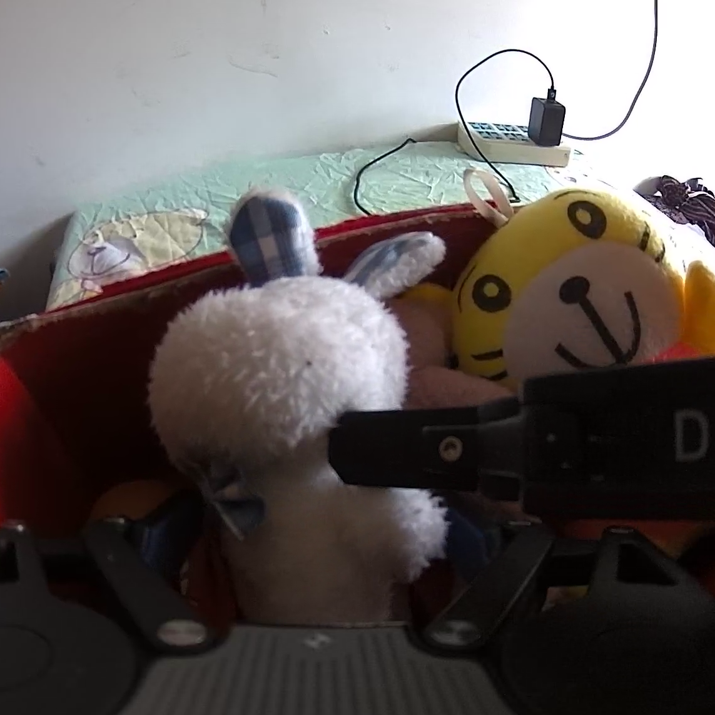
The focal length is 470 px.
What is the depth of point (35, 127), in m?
0.41
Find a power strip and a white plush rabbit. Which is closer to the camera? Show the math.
Power strip: pixel (502, 144), depth ≈ 55.1 cm
White plush rabbit: pixel (259, 366), depth ≈ 10.8 cm
Comparison: 10.8 < 55.1
Answer: white plush rabbit
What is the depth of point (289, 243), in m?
0.16
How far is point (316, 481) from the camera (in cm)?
11.4
